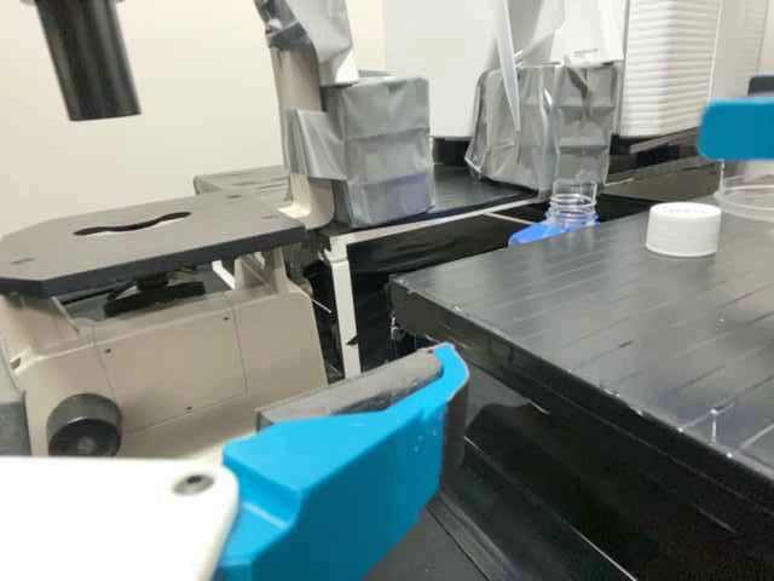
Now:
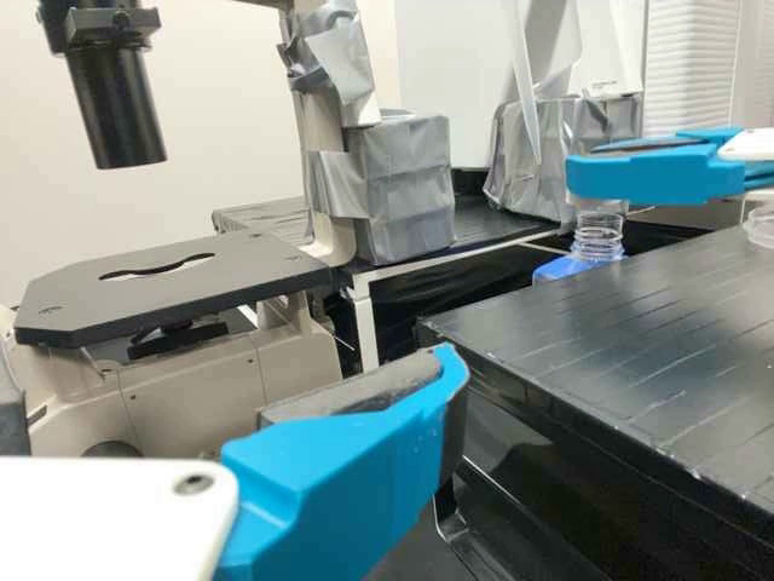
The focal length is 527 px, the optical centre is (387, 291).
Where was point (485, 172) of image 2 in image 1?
[467, 141]
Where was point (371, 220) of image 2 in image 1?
[349, 182]
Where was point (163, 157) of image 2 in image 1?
[137, 111]
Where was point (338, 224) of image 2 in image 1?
[315, 185]
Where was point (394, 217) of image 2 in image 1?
[372, 179]
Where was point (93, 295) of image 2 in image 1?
[66, 248]
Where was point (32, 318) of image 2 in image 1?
[3, 269]
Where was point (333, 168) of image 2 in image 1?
[310, 128]
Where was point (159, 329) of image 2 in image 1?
[134, 286]
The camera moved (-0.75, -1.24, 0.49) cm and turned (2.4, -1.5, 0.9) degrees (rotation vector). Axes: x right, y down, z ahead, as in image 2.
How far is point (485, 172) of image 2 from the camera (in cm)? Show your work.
Same point in image 1: (467, 141)
Lens distortion: small
Without the rotation = (467, 141) rotated by (-2.4, 1.5, -0.9) degrees = (478, 163)
Shift in y = 163 - 172 = -9 px, too small to triangulate
Estimated depth ≈ 70.4 cm
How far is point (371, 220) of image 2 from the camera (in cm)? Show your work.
Same point in image 1: (349, 182)
Lens distortion: small
Without the rotation = (349, 182) rotated by (-2.4, 1.5, -0.9) degrees = (362, 205)
Shift in y = 205 - 220 = -15 px
Pixels from centre = 205 - 291 = -86 px
Depth = (focal length × move down - pixels from centre × move ahead) / shift = (527 × (-1.24) - (-86) × 0.49) / (-15) = (-653.48 - (-42.14)) / (-15) = -611.34 / (-15) = 40.8 cm
